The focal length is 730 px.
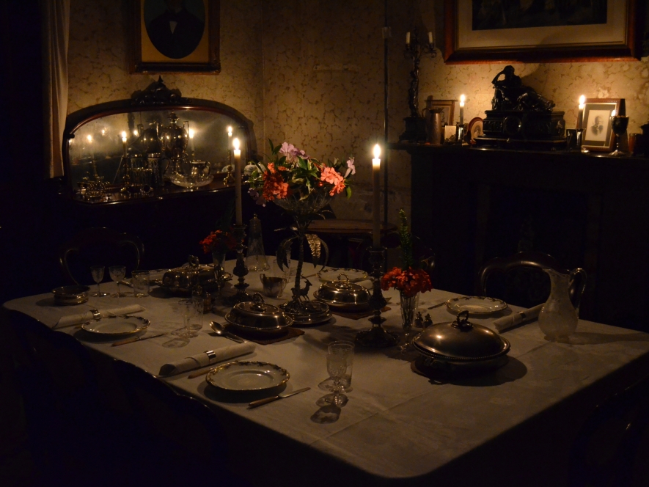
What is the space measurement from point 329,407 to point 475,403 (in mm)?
338

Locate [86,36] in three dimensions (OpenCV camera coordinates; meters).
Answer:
(-1.43, -1.24, 4.42)

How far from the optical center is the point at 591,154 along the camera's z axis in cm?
355

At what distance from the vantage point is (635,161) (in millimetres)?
3373

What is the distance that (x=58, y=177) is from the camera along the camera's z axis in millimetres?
4198

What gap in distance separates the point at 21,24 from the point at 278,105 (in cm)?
191

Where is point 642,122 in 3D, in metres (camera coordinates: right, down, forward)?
(1.57, -0.60, 3.59)

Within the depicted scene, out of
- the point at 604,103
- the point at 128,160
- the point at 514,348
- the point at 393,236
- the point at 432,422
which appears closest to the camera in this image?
the point at 432,422

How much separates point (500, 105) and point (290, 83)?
6.06ft

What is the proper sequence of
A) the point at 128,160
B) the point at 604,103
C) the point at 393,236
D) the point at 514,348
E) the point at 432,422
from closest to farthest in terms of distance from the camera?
the point at 432,422 → the point at 514,348 → the point at 393,236 → the point at 604,103 → the point at 128,160

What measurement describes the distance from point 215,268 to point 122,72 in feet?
8.32

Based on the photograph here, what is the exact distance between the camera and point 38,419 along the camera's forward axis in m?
2.29

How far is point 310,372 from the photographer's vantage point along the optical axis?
6.21 feet

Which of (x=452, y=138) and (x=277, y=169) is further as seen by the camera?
(x=452, y=138)

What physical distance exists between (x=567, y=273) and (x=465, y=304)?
35cm

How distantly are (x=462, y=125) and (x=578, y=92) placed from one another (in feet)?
2.13

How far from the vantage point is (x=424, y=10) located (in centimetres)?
445

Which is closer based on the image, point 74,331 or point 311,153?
point 74,331

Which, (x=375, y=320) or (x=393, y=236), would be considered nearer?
(x=375, y=320)

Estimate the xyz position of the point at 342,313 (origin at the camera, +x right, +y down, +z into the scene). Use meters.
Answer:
(0.06, 0.23, 2.39)

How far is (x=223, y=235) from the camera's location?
2.46 m

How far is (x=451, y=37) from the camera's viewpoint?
4.27 meters

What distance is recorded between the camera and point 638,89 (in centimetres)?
359
